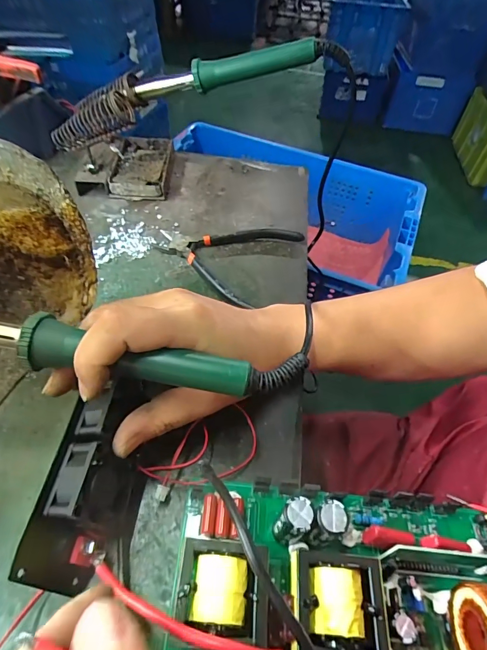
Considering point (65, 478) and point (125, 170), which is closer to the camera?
point (65, 478)

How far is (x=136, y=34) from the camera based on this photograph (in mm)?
1268

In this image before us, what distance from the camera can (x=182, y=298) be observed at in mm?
236

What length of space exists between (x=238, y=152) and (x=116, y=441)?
0.95 metres

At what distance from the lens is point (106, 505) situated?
215 millimetres

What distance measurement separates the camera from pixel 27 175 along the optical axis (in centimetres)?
21.1

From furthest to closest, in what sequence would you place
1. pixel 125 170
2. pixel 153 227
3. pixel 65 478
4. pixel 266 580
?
1. pixel 125 170
2. pixel 153 227
3. pixel 65 478
4. pixel 266 580

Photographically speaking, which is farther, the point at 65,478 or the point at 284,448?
the point at 284,448

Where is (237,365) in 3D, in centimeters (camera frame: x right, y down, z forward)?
(-0.3, 2.3, 21.6)

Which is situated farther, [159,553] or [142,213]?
[142,213]

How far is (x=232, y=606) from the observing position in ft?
0.61

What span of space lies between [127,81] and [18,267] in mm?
272

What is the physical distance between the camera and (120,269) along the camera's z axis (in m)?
0.38

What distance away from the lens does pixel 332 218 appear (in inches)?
40.13

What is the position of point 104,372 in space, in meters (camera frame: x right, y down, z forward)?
(-0.072, 0.024, 0.196)

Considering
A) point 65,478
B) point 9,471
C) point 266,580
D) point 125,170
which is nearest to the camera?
point 266,580

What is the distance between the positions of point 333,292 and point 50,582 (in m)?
0.61

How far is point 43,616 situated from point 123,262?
0.29 metres

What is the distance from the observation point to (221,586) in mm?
187

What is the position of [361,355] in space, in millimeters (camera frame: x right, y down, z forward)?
(93, 24, 298)

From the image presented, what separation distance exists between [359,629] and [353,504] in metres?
0.08

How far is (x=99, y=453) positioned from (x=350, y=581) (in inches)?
5.89

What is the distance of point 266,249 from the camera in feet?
1.36
